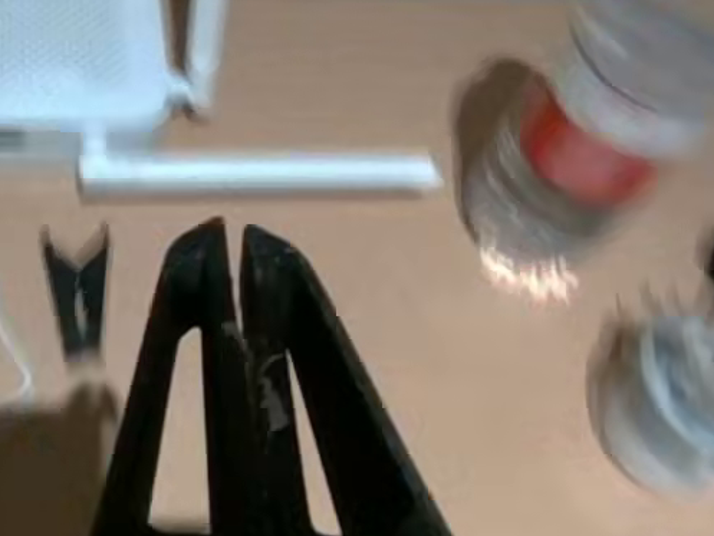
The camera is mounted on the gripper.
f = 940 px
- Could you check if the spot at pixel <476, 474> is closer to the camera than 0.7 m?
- Yes
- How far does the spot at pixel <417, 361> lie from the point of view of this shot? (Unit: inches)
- Looks like 17.5 in.
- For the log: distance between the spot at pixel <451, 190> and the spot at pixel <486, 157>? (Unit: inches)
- approx 1.1 in
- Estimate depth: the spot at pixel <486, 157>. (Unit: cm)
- Maybe 48.8 cm.
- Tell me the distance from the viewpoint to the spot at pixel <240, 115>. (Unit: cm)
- The camera is 50.4 cm from the spot at pixel <240, 115>.
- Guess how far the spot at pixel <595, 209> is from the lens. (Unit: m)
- Estimated at 0.444 m.
